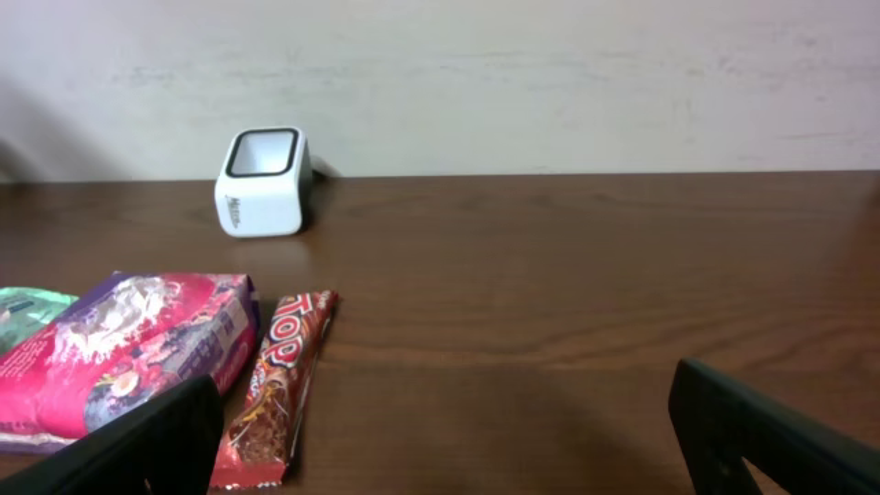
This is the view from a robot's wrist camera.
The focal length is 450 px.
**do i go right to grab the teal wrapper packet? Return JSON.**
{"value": false}

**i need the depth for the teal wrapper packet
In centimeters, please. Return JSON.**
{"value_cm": 33.1}

